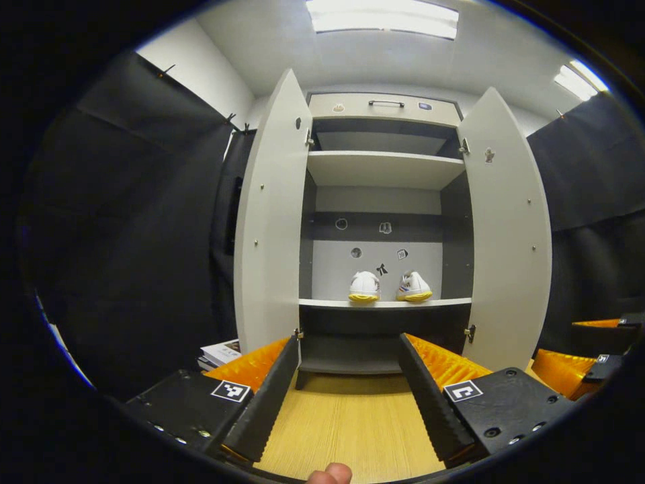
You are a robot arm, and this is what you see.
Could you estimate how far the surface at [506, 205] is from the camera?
30.7 cm
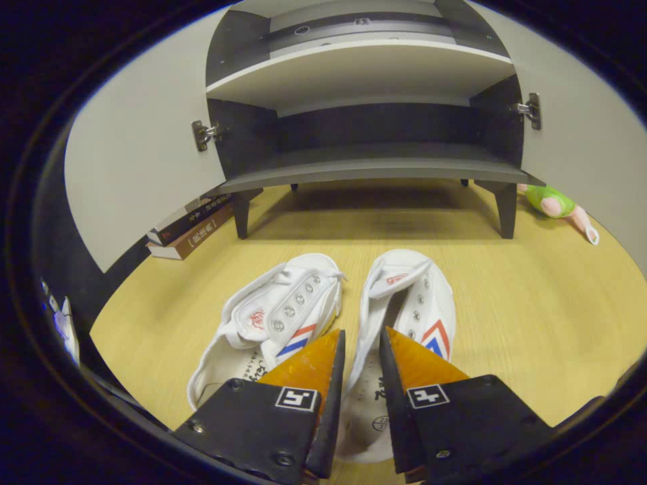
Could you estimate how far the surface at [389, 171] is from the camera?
22.0 cm
